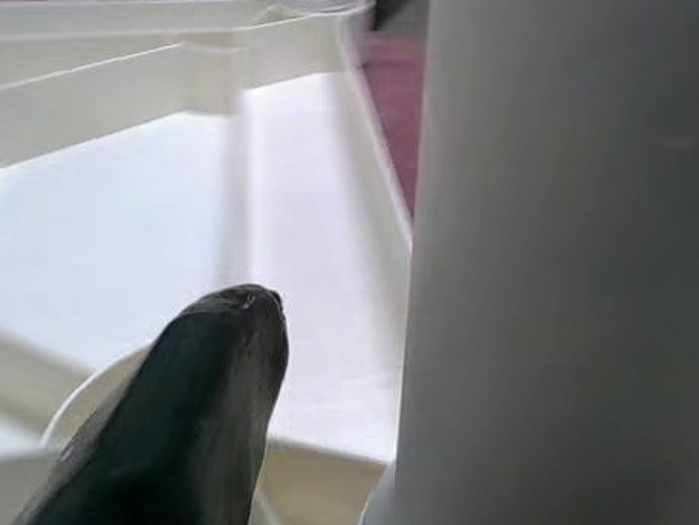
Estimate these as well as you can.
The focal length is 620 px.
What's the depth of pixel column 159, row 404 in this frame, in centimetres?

6.6 centimetres

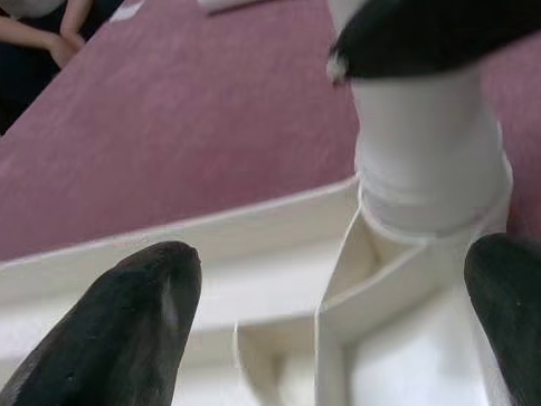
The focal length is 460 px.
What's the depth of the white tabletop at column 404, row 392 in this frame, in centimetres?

15.5 centimetres

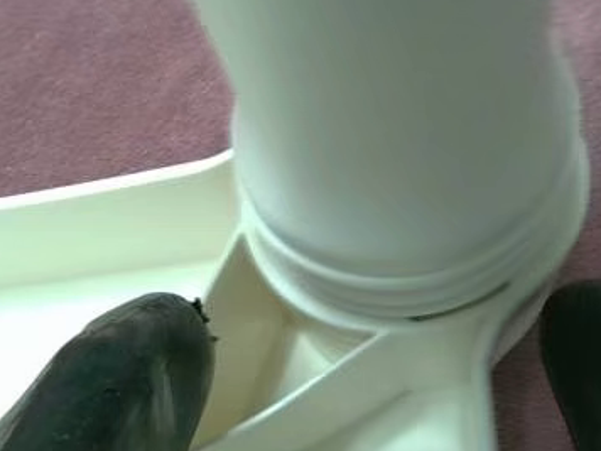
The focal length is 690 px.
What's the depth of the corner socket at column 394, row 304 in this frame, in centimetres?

9.8 centimetres

